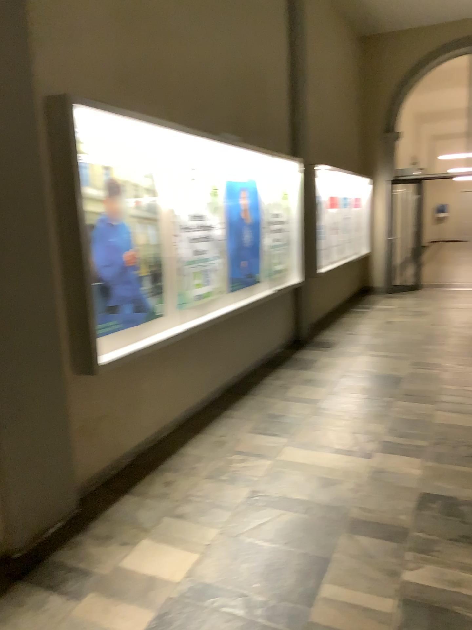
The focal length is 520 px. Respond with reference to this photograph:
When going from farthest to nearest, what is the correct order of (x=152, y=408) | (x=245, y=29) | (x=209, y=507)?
1. (x=245, y=29)
2. (x=152, y=408)
3. (x=209, y=507)

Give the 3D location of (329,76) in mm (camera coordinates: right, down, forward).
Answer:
(464, -1138, 2562)

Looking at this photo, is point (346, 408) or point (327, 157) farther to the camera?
point (346, 408)

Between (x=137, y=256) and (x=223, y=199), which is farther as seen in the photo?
(x=223, y=199)

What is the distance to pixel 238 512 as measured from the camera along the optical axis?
281 cm

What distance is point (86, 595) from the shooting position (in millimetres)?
2221

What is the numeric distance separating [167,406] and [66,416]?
3.86 feet

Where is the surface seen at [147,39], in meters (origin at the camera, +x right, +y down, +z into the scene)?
(-0.57, -1.76, 3.42)

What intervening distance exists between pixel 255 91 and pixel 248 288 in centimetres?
188

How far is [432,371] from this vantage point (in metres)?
4.95

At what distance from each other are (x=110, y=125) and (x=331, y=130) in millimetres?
1310

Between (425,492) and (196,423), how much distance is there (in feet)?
5.88

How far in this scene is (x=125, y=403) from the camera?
3.32 meters

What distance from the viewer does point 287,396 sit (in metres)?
4.59

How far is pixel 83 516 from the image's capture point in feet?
9.22

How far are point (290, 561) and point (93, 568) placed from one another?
90 centimetres

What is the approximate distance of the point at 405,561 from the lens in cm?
236

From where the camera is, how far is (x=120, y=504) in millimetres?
2922

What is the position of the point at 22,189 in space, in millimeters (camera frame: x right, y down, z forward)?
(-985, -548, 2412)

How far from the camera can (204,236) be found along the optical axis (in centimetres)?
414

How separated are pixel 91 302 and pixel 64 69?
124 cm

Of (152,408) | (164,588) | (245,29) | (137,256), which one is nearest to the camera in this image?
(164,588)

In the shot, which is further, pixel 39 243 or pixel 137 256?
pixel 137 256
